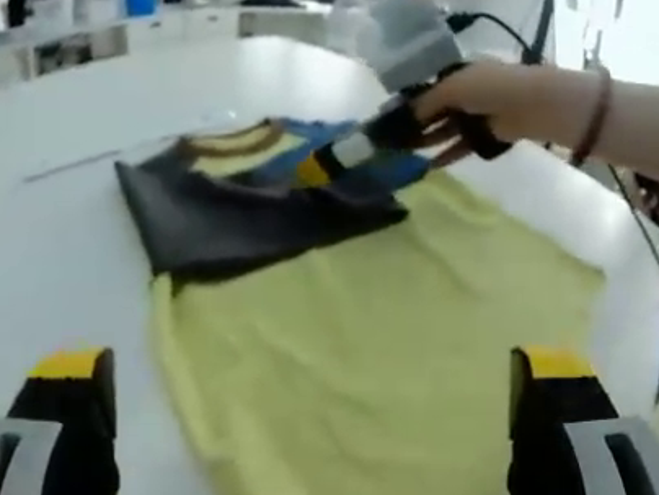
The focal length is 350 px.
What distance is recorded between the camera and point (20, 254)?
0.671 ft

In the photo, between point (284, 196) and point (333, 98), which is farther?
point (333, 98)

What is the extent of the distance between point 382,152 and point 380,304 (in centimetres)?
10.5

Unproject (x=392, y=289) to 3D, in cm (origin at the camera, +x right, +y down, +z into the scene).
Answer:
(4.5, 3.1, 24.6)

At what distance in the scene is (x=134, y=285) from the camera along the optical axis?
8.38 inches

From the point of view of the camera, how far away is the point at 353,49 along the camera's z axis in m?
2.25

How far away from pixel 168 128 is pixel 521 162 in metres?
0.51

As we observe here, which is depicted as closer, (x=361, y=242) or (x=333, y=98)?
(x=361, y=242)

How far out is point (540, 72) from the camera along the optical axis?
178mm

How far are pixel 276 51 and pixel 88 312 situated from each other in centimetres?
81.6

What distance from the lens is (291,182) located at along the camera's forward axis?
323 mm

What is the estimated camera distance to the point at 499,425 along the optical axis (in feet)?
0.56

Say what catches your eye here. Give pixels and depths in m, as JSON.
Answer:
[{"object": "garment", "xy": [379, 329], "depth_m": 0.218}]

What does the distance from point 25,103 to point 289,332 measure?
0.69 metres

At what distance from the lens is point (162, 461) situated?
135 mm

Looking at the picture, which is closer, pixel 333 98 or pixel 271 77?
pixel 333 98

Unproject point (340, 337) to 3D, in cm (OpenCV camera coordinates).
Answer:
(0.7, 5.6, 21.0)

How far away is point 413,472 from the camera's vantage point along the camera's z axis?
15.0 centimetres
